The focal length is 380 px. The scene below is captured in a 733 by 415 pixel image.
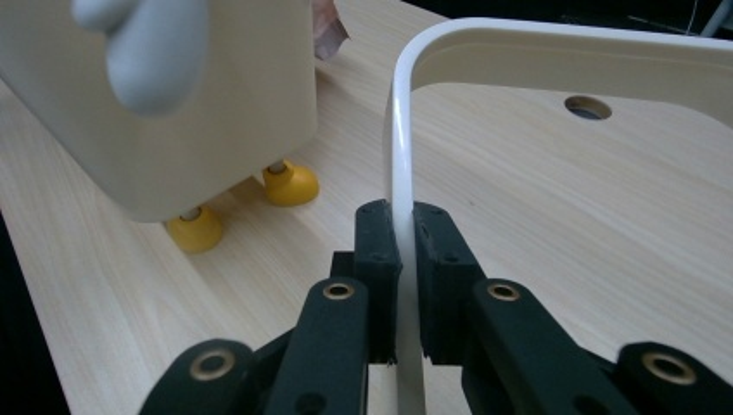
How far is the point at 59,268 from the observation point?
0.905 ft

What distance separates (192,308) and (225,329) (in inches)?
1.18

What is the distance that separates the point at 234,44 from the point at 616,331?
0.934 feet

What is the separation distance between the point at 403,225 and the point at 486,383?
43 mm

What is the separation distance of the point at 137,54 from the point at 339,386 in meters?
0.10

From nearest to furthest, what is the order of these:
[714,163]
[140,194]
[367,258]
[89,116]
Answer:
1. [367,258]
2. [89,116]
3. [140,194]
4. [714,163]

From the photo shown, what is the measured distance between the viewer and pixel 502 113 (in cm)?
40.9

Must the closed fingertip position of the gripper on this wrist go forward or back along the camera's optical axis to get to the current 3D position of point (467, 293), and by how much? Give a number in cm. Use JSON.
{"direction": "back", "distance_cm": 3.8}

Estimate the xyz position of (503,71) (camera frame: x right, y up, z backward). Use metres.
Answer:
(0.063, 0.062, -0.170)

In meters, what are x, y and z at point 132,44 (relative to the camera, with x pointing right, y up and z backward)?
(-0.064, 0.046, -0.103)

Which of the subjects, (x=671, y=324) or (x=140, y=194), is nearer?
(x=140, y=194)

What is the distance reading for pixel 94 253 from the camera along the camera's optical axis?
11.22 inches

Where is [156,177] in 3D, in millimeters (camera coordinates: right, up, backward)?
(-108, 16, -193)

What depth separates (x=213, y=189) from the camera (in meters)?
0.22

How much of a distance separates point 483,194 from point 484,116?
0.394 ft

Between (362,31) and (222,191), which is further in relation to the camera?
(362,31)

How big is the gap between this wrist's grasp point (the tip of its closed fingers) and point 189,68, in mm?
82

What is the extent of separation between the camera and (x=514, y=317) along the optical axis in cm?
6.3

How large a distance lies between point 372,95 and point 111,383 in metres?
0.35

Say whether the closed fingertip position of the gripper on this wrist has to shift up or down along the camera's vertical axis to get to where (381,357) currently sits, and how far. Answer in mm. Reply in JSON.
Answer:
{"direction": "down", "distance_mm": 24}

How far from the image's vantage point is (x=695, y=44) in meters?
0.15

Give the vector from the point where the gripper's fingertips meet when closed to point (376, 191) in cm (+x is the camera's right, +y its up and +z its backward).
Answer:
(0.1, 2.3, -21.8)

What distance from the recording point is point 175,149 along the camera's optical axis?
0.624ft

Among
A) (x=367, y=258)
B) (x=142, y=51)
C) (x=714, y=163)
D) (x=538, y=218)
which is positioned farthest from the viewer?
(x=714, y=163)

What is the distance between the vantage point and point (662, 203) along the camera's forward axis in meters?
0.32

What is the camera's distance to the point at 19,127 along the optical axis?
39.6 cm

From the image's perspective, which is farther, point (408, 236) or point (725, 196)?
point (725, 196)
